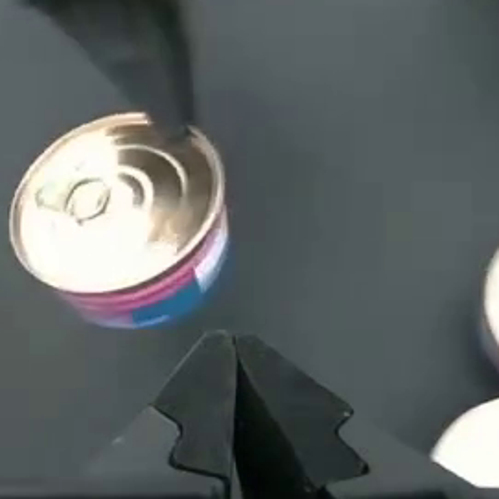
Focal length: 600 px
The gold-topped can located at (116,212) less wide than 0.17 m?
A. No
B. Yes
B

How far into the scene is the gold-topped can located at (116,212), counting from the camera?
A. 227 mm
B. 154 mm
A

